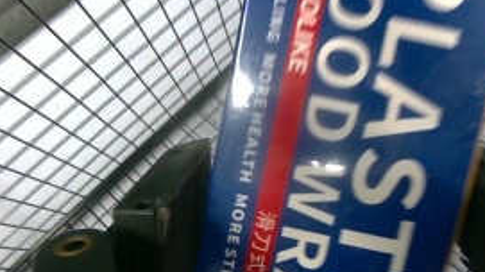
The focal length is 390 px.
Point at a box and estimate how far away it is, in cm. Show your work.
Location: (374, 15)
Opposite edges: (222, 126), (470, 173)
Apparent size = sqrt((470 - 222)**2 + (173 - 126)**2) = 252 px
Actual size ~ 4.9 cm
Distance from the camera = focal length * actual size / apparent size = 390 * 4.9 / 252 = 7.6 cm
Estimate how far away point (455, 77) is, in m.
0.07
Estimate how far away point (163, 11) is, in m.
0.16
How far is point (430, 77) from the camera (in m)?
0.08
